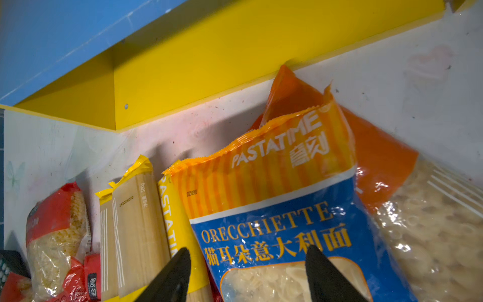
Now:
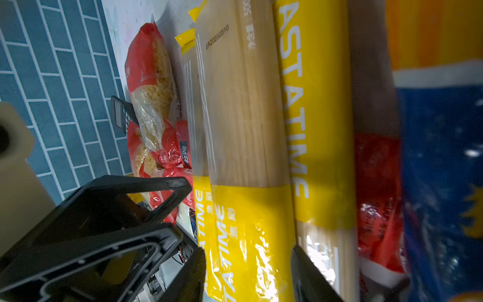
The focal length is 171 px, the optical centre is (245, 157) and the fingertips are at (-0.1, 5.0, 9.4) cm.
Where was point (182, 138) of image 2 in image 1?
[91, 270]
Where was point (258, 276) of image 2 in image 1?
out of view
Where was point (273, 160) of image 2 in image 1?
[158, 260]
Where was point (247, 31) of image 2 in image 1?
[143, 199]
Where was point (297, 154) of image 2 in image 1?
[173, 253]
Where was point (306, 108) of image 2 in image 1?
[174, 230]
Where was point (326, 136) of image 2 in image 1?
[184, 239]
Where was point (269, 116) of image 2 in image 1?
[156, 238]
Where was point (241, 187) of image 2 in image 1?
[142, 288]
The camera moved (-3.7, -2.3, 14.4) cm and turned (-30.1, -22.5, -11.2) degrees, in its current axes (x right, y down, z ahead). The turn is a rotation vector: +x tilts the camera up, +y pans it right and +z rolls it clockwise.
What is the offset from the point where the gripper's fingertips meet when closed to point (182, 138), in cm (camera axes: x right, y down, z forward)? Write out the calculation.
Match in image 1: (91, 270)
Lens distortion: small
Without the rotation = (91, 270) rotated by (30.1, 22.5, 11.2) degrees = (190, 140)
Parallax in x = 190 - 182 = 8 px, too small to triangulate
Depth by eye: about 25.6 cm
Right of the camera = (x - centre x) * depth / focal length = (182 - 245) * 25.6 / 171 = -9.4 cm
Down from the camera = (y - centre y) * depth / focal length = (138 - 157) * 25.6 / 171 = -2.8 cm
From the fingertips = (right, down, depth) - fingertips = (-9.4, -2.8, 25.6) - (-0.1, 5.0, 9.4) = (-9.3, -7.8, 16.2) cm
Is that point where the fingertips would close? no
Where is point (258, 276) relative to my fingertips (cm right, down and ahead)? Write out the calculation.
Match in image 1: out of view, so can't triangulate
Depth by eye: about 10.7 cm
Right of the camera: about 0.8 cm
Down from the camera: about 7.0 cm
From the fingertips = (right, down, depth) - fingertips = (0.8, 7.0, 10.7) - (-0.1, 5.0, 9.4) = (0.9, 2.0, 1.3) cm
Is that point where the fingertips would close? no
